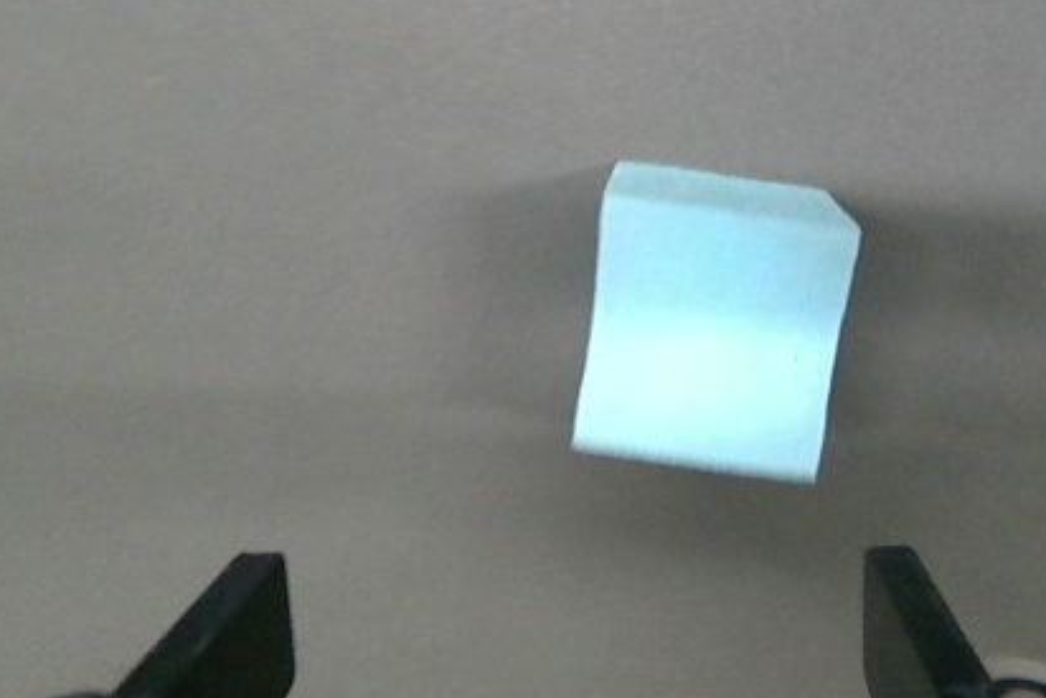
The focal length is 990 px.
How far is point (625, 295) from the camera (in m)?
0.218
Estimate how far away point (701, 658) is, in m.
0.304
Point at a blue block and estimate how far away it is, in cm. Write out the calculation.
Position in the image: (719, 318)
Endpoints: (596, 304), (839, 340)
Span in the image = √((839 − 596)² + (340 − 304)²) = 246 px
True span ≈ 5.4 cm
Depth = focal length × true span ÷ span in the image = 990 × 5.4 ÷ 246 = 21.7 cm
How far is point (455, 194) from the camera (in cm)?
27.6
